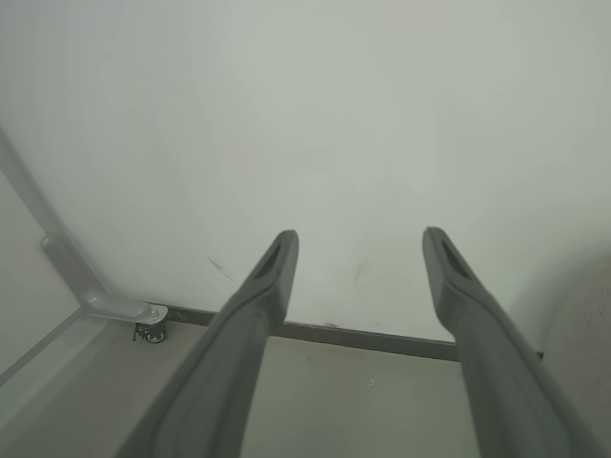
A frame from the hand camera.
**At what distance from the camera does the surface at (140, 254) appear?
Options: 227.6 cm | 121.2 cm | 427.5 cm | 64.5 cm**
64.5 cm

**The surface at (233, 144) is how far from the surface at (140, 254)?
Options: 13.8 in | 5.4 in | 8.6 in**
13.8 in

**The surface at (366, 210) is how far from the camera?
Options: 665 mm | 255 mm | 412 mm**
412 mm

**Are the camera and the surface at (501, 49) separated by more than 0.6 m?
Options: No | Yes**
No

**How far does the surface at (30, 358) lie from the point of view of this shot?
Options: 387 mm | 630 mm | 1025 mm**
630 mm

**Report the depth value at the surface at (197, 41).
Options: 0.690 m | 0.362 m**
0.362 m

